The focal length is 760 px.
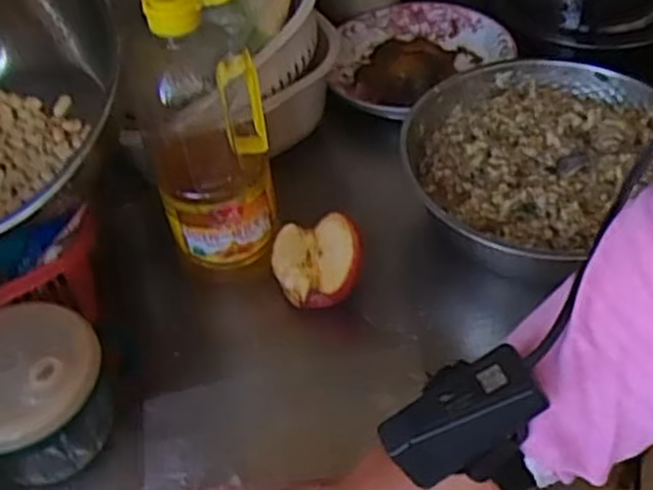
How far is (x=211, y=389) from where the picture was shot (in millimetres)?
537

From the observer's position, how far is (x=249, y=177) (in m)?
0.60

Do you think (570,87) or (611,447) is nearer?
(611,447)

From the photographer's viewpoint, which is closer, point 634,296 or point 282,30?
point 634,296

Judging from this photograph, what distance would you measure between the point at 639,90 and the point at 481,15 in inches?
9.23

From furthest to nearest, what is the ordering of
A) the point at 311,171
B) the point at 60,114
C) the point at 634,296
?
the point at 311,171
the point at 60,114
the point at 634,296

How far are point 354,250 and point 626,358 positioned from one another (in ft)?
0.88

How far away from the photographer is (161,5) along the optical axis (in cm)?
47.2

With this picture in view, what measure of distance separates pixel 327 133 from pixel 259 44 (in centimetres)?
18.0

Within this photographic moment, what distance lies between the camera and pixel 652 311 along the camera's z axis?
0.32 metres

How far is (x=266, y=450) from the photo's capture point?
1.661ft

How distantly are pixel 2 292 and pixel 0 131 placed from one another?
13.1 centimetres

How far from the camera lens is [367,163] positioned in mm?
762

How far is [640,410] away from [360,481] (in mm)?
140

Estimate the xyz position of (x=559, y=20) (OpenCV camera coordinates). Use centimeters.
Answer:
(24.9, -23.9, 80.8)

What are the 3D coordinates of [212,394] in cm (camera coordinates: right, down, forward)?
(-8.0, 10.5, 53.5)

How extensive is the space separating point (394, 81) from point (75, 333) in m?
0.41

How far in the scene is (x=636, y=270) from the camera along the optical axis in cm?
32.4

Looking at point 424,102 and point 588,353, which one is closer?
point 588,353

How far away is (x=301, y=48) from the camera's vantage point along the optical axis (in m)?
0.65

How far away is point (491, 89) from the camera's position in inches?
26.68

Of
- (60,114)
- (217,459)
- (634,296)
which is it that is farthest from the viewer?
(60,114)

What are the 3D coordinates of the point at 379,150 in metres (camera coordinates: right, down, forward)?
(0.053, -0.095, 0.763)
